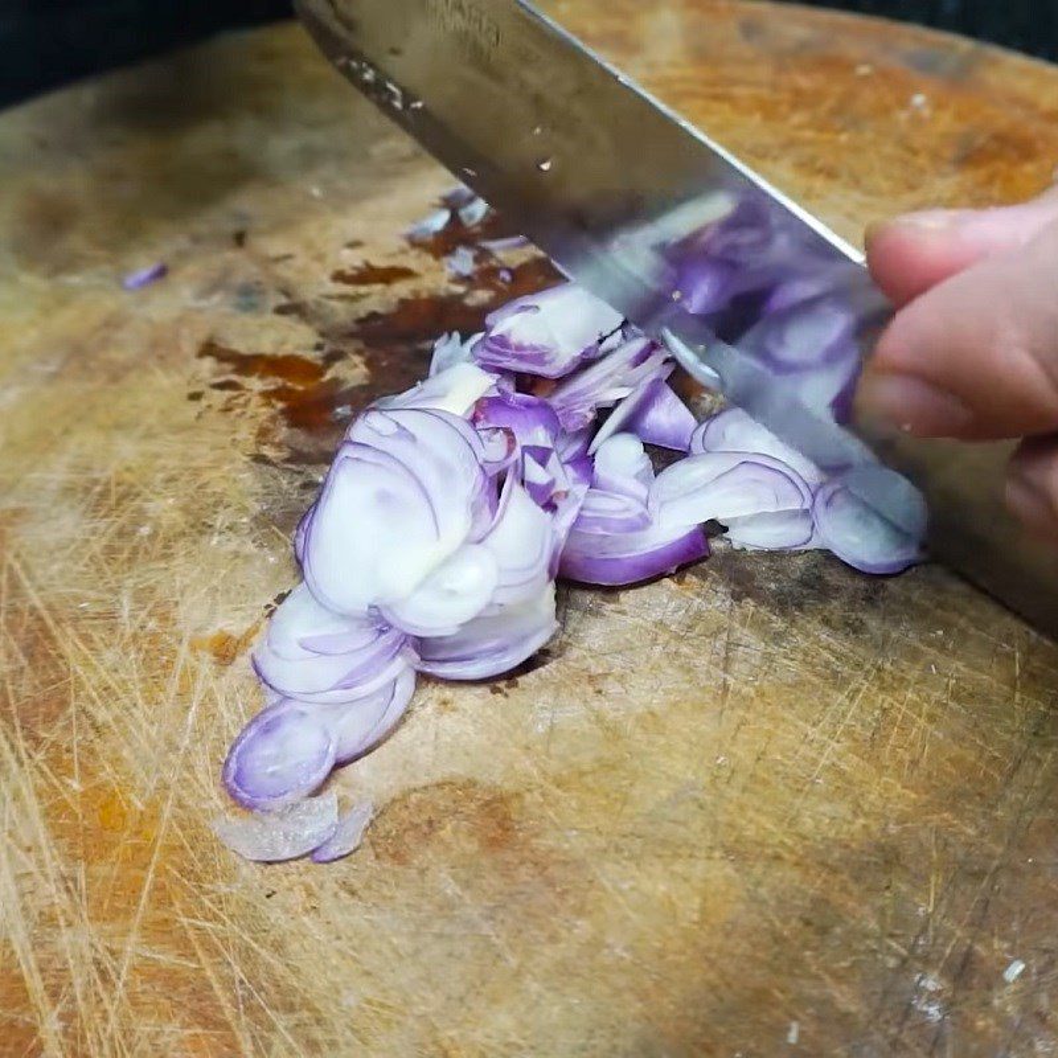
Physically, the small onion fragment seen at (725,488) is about 0.9 inches in length.
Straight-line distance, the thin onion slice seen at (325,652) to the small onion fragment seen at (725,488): 2.7 inches.
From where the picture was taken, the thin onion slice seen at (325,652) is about 10.0 inches away.
